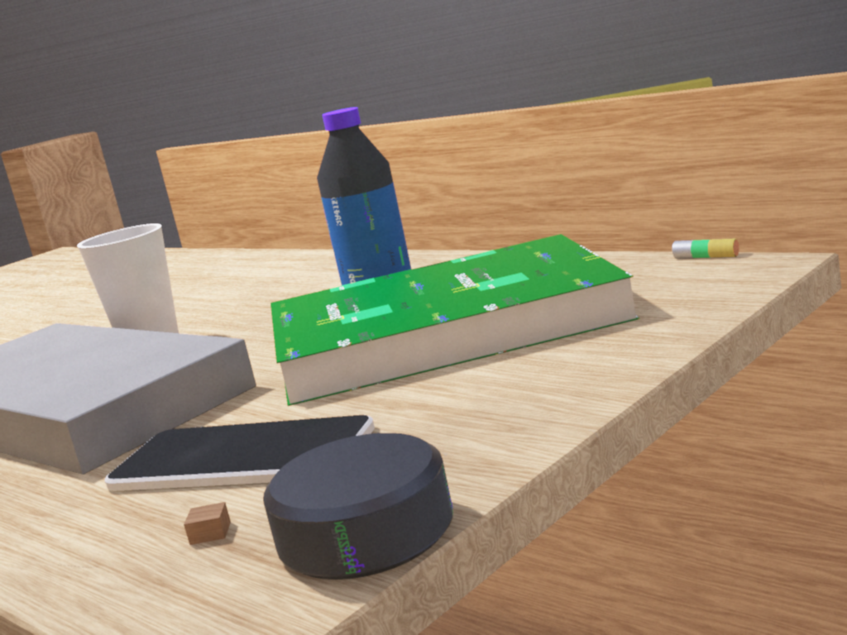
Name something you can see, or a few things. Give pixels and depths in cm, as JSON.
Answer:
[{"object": "battery", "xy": [705, 248], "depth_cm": 81.3}, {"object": "cup", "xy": [132, 278], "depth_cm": 84.4}]

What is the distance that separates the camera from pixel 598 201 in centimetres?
114.9

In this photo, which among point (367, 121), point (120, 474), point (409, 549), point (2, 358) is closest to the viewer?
point (409, 549)

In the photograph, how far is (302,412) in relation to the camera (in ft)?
2.188

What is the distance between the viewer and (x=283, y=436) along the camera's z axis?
610mm

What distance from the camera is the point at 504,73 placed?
2939 mm

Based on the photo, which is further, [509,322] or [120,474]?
[509,322]

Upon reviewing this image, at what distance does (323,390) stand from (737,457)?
24.52 inches

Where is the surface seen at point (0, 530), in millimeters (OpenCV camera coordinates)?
(-238, 120, 583)

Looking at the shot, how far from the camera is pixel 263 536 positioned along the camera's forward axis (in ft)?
1.674

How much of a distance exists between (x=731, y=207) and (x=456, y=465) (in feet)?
1.999

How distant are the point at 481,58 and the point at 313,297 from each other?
2.250 m

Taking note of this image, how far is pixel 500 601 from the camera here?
59.06 inches

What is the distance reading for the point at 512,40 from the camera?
9.528 ft

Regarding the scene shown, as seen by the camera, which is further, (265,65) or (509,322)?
(265,65)

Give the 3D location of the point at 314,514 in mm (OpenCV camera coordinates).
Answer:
(-47, 85, 445)

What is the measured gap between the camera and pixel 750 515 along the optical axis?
1156mm

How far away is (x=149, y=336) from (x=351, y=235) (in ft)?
0.609
